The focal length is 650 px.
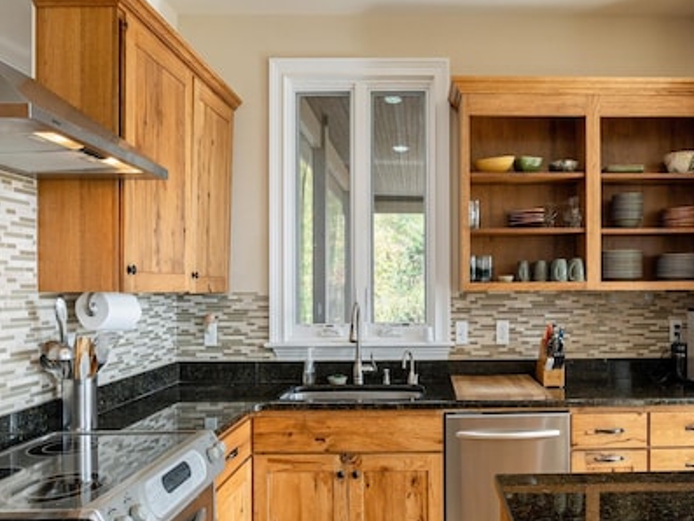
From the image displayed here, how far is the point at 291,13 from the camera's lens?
346 cm

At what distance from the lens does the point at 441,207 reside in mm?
3309

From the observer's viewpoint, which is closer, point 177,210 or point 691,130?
point 177,210

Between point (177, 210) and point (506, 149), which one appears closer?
point (177, 210)

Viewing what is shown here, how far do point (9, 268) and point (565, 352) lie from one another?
243 cm

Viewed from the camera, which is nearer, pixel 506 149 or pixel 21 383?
pixel 21 383

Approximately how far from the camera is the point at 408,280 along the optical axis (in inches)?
131

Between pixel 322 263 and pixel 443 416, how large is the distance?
3.64 feet

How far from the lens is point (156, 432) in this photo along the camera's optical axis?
7.05 ft

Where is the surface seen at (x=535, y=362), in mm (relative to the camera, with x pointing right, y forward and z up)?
(966, 3208, -523)

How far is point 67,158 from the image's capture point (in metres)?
1.99

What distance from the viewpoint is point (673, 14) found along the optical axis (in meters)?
3.27

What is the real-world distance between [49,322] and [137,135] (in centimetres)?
72

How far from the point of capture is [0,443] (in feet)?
6.71

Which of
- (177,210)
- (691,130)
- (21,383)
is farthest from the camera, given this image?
(691,130)

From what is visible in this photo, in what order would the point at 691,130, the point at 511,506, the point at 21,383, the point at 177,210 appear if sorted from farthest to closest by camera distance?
the point at 691,130, the point at 177,210, the point at 21,383, the point at 511,506

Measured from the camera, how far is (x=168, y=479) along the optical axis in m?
1.75

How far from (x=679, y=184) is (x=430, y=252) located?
1324 mm

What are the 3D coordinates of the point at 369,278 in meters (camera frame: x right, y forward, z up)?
(0.12, 3.33, -0.10)

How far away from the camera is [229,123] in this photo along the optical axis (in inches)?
133

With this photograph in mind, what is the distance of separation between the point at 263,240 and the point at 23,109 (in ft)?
6.20

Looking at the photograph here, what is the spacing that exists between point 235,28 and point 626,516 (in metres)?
3.07

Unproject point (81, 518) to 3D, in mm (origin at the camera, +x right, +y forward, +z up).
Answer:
(-545, 1379, -535)
